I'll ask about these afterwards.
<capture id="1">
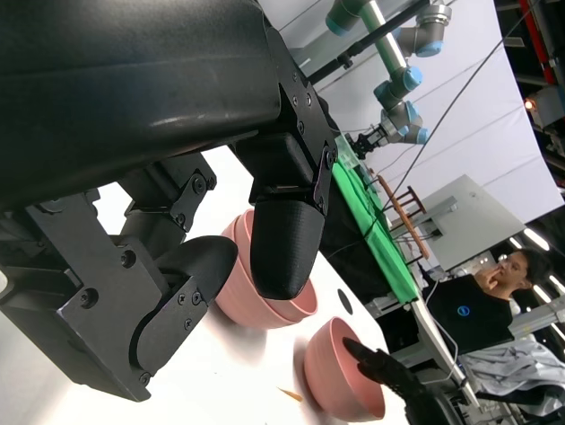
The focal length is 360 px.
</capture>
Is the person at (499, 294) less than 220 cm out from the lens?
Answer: yep
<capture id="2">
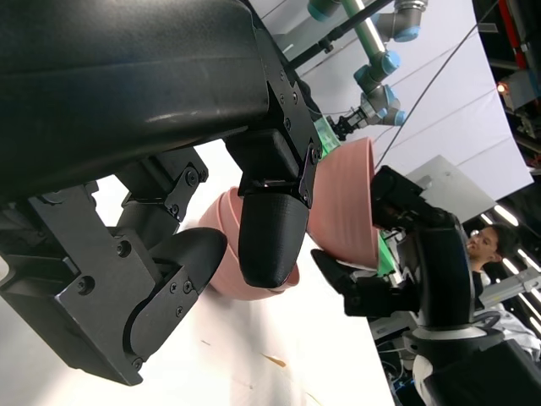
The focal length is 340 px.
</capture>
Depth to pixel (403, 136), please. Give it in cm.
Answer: 234 cm
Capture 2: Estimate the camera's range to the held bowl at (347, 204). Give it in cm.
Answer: 26 cm
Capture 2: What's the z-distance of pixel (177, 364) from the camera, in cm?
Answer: 24 cm
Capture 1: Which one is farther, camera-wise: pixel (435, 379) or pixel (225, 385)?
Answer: pixel (435, 379)
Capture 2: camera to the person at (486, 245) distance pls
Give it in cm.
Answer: 168 cm
